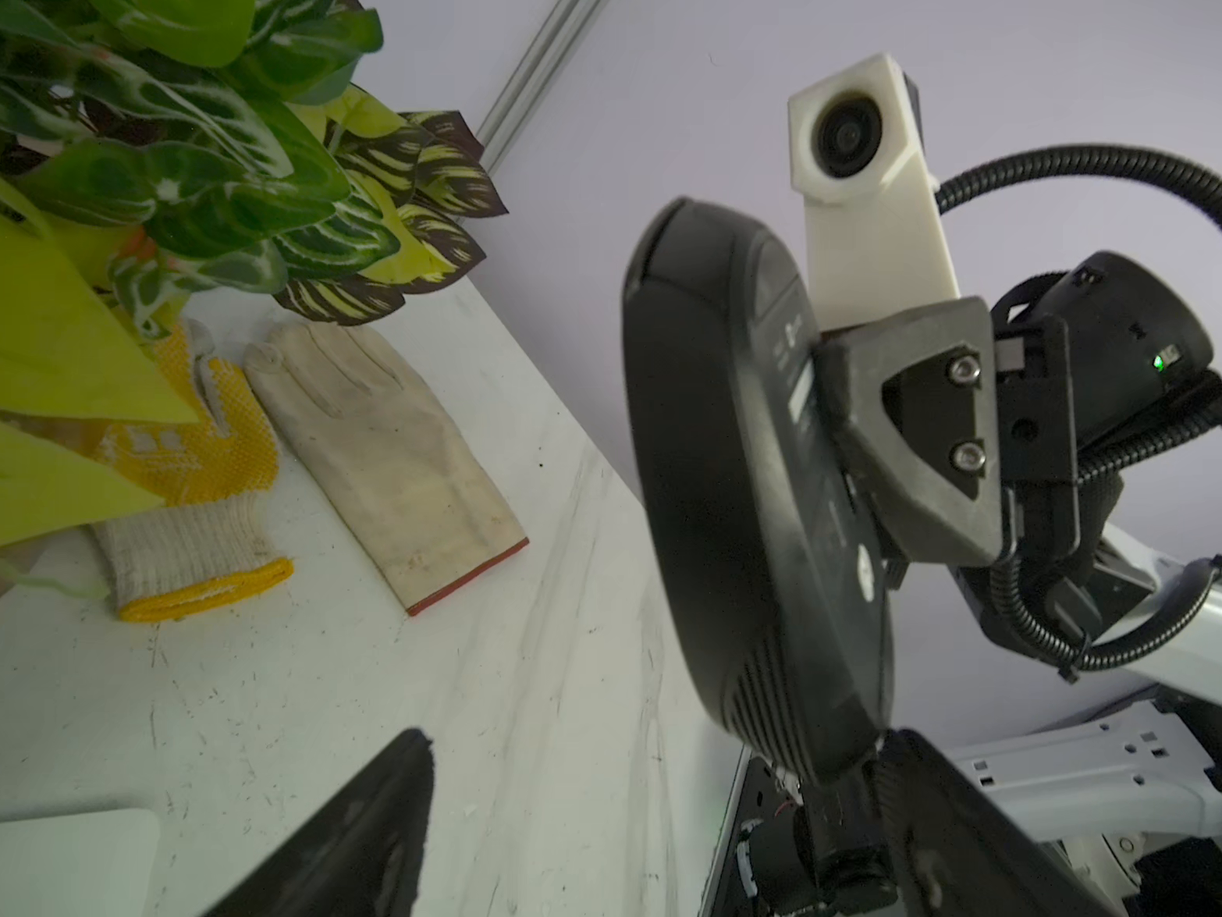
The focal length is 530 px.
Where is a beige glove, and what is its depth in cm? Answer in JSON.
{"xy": [369, 431], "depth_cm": 41.3}
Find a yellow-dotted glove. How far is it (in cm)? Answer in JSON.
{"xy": [192, 554], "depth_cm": 28.5}
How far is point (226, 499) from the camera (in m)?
0.314
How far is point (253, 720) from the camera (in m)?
0.273
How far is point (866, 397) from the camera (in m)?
0.096
